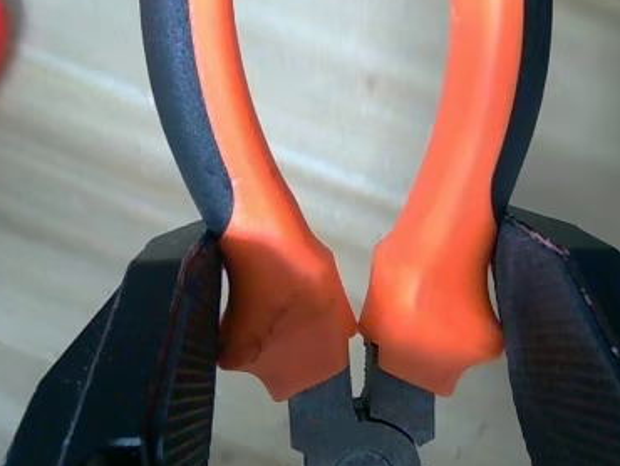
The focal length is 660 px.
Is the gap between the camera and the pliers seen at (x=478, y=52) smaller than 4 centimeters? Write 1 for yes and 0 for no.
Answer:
0
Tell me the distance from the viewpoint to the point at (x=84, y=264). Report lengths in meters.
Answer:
~0.189 meters
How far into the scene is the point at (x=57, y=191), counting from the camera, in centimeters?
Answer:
~19.2 centimeters
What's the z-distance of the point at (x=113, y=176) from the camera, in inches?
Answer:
~7.7 inches
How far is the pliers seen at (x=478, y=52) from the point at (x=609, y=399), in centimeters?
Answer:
~4.6 centimeters
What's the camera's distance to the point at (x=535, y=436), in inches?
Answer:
~3.4 inches
